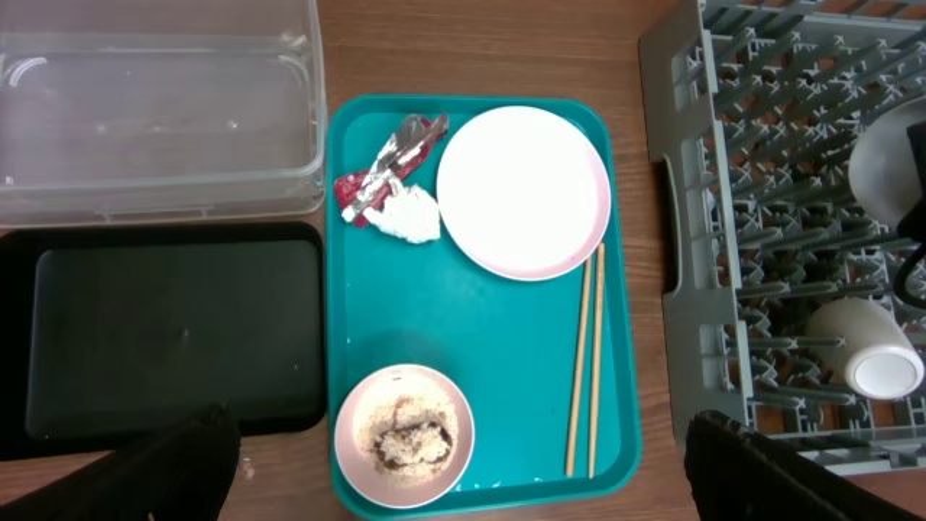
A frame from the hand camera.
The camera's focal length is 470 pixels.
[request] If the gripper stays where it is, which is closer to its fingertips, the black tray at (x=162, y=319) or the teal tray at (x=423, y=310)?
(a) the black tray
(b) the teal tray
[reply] b
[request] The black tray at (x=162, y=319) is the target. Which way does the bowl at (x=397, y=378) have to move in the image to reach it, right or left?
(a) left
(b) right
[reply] a
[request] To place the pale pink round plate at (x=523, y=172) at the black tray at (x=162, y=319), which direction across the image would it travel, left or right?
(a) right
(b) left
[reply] b
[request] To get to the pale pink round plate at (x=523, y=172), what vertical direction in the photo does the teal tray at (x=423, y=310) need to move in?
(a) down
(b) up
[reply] b
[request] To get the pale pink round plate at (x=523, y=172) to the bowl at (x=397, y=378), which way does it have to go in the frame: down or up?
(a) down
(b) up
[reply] a
